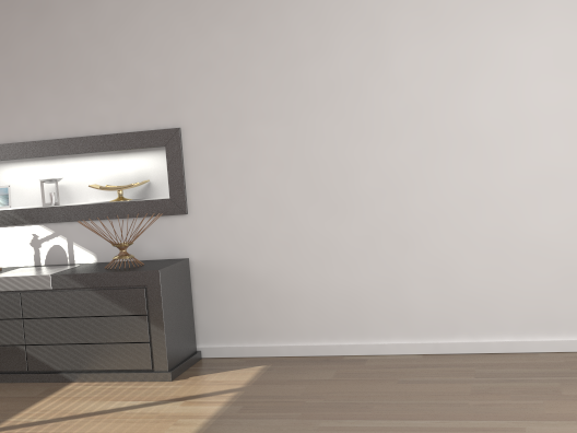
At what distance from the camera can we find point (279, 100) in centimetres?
552

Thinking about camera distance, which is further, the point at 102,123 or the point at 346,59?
the point at 102,123

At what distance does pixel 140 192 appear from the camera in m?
6.01

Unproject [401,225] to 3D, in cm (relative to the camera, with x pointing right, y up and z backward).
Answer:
(62, -5, -543)

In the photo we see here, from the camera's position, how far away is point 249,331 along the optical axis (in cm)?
567

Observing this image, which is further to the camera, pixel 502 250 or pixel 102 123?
pixel 102 123

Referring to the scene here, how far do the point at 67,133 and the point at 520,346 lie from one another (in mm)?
2898

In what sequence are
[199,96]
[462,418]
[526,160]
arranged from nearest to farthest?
1. [462,418]
2. [526,160]
3. [199,96]

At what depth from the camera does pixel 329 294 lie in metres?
5.55

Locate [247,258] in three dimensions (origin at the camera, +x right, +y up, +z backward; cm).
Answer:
(-24, -25, -564)

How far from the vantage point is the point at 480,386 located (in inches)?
184

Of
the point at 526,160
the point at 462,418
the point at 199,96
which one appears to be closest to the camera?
the point at 462,418

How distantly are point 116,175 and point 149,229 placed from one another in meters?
0.50

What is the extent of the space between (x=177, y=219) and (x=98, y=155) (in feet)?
2.47

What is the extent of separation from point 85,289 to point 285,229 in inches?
46.6

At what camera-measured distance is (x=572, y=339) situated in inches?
208

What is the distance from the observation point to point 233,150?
18.4 feet

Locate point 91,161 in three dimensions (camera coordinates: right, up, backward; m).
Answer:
(-1.25, 0.35, -6.07)

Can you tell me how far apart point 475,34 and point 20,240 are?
2974 millimetres

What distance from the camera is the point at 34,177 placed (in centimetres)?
617

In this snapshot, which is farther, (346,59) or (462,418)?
(346,59)

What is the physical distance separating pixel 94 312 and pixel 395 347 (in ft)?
5.53

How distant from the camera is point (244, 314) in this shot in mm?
5672
